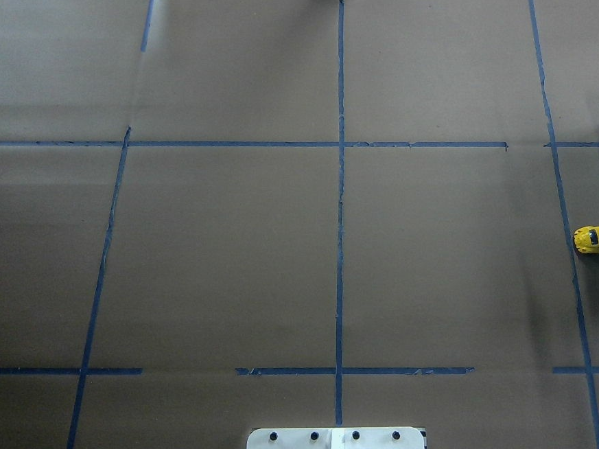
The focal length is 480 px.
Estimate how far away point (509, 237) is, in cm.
83.5
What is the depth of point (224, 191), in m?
0.861
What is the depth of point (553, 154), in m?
0.894
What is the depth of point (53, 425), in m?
0.724
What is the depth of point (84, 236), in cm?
82.8
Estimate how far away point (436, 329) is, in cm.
78.3
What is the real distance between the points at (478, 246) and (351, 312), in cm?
24.6
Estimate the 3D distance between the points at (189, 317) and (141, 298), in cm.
8.6
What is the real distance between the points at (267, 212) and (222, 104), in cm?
24.2
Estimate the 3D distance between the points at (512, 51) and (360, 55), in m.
0.308
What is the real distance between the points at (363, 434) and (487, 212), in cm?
42.1
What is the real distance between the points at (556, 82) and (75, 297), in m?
0.959
